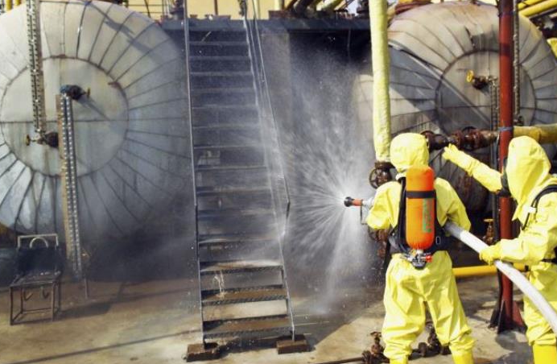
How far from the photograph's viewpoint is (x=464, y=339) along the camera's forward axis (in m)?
4.32

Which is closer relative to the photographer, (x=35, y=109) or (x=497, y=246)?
(x=497, y=246)

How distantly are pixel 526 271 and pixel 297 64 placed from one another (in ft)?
16.8

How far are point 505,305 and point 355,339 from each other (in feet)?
5.26

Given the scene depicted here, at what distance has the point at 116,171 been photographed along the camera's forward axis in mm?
7816

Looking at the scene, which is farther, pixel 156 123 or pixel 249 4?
pixel 249 4

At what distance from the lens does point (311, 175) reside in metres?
8.73

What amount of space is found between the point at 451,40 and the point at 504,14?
2.89 m

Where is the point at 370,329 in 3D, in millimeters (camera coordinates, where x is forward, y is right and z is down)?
(6068, 1015, 1626)

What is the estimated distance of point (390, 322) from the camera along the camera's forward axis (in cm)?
440

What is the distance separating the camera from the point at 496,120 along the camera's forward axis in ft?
26.0

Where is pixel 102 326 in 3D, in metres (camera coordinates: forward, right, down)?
(6.57, -2.07, 1.70)

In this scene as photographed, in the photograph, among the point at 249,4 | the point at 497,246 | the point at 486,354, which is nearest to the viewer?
the point at 497,246

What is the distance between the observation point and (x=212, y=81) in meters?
8.45

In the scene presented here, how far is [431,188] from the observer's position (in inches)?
165

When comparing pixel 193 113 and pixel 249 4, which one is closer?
pixel 193 113

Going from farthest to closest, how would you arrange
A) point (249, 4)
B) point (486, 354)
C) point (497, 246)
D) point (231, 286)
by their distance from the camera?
point (249, 4) > point (231, 286) > point (486, 354) > point (497, 246)

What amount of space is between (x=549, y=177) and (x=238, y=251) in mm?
3513

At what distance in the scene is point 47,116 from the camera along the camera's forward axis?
25.4 feet

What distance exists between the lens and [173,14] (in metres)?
11.1

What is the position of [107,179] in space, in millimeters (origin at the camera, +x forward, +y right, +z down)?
(7820, -2394, -39)

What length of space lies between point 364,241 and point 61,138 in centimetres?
462

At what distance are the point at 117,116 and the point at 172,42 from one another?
142 centimetres
